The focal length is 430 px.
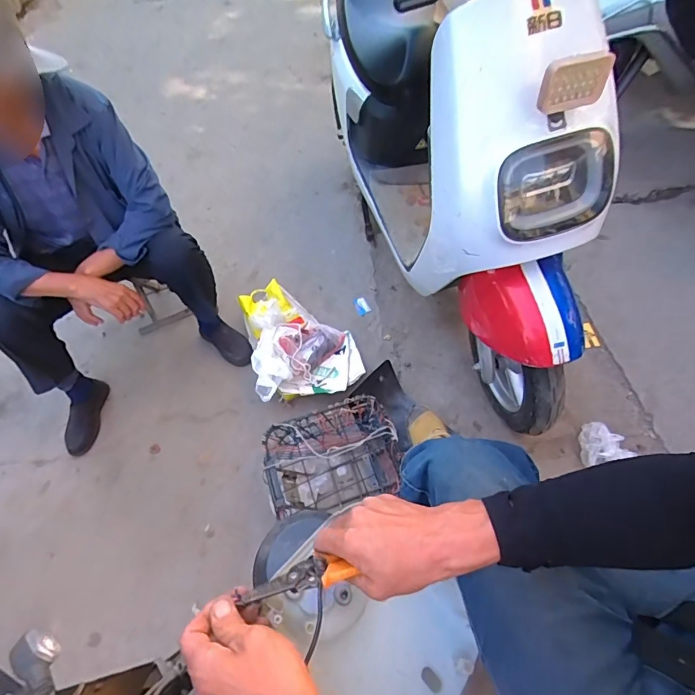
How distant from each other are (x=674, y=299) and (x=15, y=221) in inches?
72.35

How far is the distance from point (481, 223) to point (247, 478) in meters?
0.90

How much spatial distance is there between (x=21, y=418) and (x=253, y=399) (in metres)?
0.72

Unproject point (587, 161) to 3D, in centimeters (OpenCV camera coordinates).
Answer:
(43.5, -33.6, 78.3)

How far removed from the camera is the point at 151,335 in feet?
4.82

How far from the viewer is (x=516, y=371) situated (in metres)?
1.07

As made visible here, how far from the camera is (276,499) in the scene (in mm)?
986

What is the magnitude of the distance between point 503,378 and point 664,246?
0.86m

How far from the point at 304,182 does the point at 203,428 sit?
110.8 centimetres

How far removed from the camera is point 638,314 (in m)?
1.35

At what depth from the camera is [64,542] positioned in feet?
3.75

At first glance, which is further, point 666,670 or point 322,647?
point 322,647

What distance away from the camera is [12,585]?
109.3cm

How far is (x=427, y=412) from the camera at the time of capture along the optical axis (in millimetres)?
1044

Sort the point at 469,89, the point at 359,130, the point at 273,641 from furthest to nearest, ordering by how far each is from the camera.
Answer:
the point at 359,130
the point at 469,89
the point at 273,641

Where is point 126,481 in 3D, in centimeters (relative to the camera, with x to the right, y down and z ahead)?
(-61.8, 37.5, 121.0)

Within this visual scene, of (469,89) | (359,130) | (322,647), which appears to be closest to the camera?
(322,647)

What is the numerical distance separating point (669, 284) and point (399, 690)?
4.700 ft

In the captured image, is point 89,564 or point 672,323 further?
point 672,323

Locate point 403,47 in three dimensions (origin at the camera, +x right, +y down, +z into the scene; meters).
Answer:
(0.133, -0.715, 1.029)

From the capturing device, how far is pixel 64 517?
3.876ft

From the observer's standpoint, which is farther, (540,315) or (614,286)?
(614,286)

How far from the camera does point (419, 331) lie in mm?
1411
